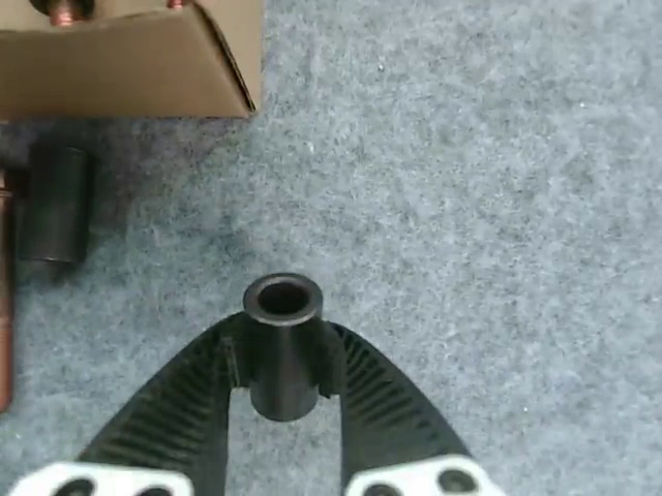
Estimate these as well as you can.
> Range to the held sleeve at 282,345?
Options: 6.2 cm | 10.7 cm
10.7 cm
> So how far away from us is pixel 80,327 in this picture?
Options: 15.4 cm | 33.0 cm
15.4 cm
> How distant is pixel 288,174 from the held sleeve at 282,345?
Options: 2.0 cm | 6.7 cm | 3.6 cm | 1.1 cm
6.7 cm
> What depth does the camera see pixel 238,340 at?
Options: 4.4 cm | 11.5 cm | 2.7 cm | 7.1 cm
11.5 cm
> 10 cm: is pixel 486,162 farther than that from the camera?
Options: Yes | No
Yes
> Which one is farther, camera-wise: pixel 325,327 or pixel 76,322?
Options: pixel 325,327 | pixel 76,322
pixel 76,322
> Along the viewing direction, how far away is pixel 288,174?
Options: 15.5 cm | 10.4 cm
15.5 cm
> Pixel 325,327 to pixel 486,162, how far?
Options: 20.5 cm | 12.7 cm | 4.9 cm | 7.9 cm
7.9 cm
